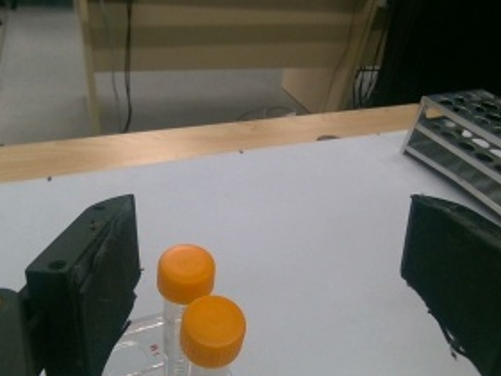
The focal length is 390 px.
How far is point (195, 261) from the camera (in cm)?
14.2
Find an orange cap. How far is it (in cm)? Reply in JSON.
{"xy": [211, 334], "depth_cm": 12.0}
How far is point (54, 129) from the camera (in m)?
1.730
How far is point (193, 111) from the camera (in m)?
1.978
